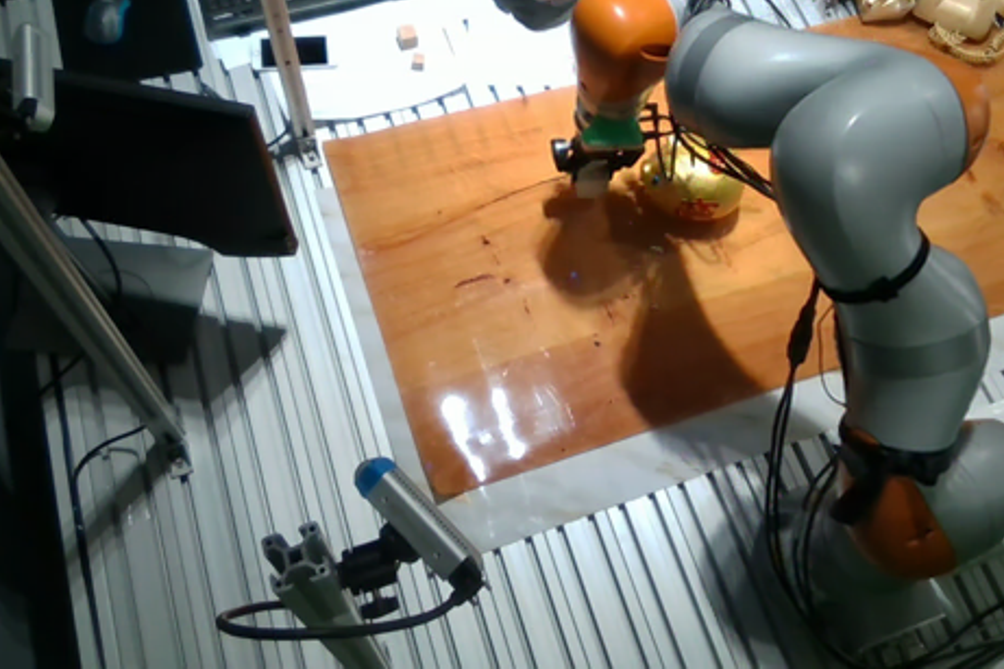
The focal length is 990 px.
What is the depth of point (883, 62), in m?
0.880
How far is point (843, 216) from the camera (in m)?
0.840
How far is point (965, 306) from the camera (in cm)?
90.1
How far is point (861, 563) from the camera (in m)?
0.978
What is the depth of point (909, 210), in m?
0.857
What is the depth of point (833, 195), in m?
0.832
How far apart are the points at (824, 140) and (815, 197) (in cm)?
4.8
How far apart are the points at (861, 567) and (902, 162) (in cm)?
41.2
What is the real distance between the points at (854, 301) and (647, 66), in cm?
39.6
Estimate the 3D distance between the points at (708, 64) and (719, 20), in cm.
5.8
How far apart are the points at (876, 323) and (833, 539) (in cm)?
24.5
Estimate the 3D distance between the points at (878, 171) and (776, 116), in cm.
17.4
